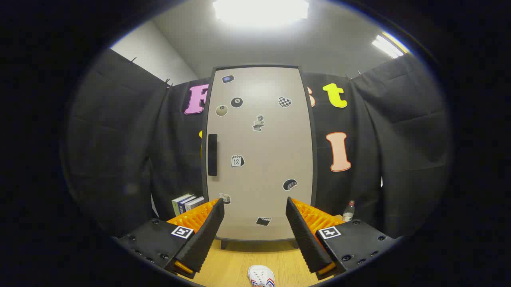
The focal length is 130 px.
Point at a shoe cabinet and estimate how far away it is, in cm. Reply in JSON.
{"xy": [259, 159], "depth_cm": 40.2}
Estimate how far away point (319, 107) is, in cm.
89.9
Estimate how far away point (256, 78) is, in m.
0.426
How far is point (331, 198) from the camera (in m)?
0.764
